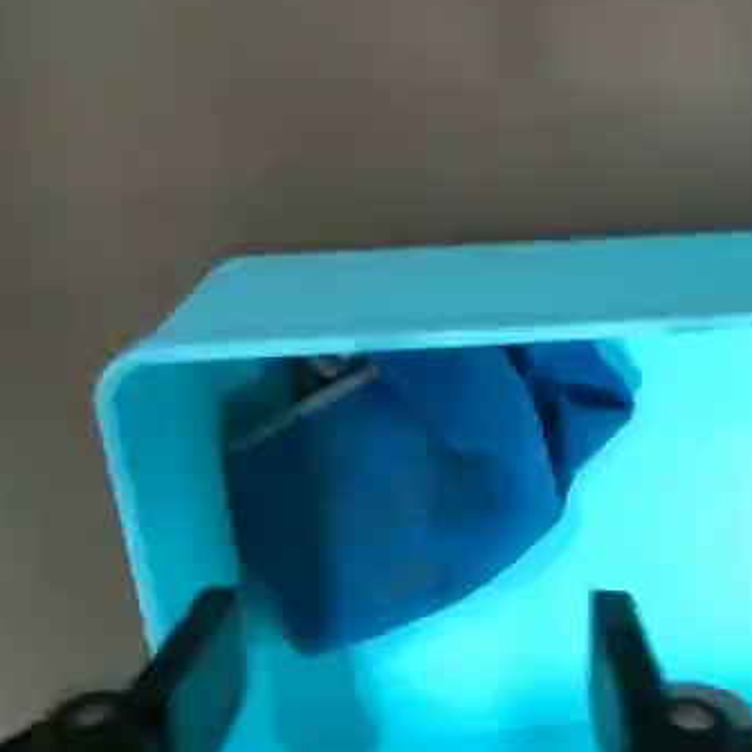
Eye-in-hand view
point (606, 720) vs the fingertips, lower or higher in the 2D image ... lower
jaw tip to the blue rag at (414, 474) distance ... 149 mm
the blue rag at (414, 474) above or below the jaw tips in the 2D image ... above
